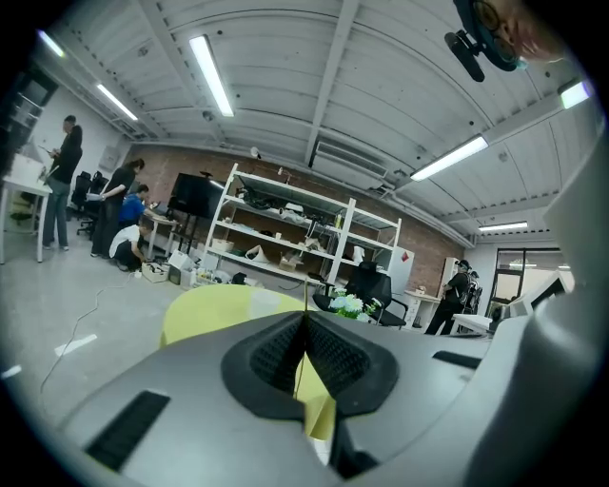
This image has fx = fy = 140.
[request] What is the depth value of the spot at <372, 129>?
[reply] ~1.83 m
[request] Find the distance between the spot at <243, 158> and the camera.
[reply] ~2.92 m
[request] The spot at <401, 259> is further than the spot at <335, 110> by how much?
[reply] ~0.82 m
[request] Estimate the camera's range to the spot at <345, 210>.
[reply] ~2.61 m
